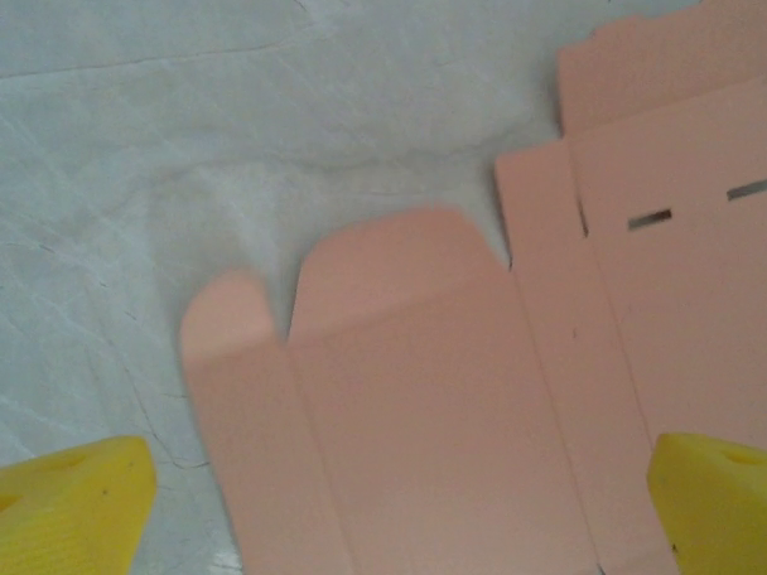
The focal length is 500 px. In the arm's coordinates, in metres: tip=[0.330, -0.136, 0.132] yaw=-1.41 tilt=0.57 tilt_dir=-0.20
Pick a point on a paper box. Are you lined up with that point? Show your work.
Paper box: pixel (416, 386)
Going straight down, the gripper lands at: (338, 380)
Error right in the image ≈ 0.033 m
Error up in the image ≈ -0.004 m
Image right, in the arm's axes = (cos(yaw), sin(yaw)) = (cos(-1.41), sin(-1.41)) = (0.160, -0.987)
Image up, in the arm's axes = (-sin(yaw), cos(yaw)) = (0.987, 0.160)
Move = error right × image right + error up × image up = 0.033 × (0.160, -0.987) + (-0.004) × (0.987, 0.160) = (0.001, -0.033) m
Goal = tip + move = (0.330, -0.136) + (0.001, -0.033) = (0.331, -0.169) m
Distance to move = √(0.001² + (-0.033)²) = 0.033 m
Lined up (within 0.02 m)? 0.033 ≥ 0.02, so no
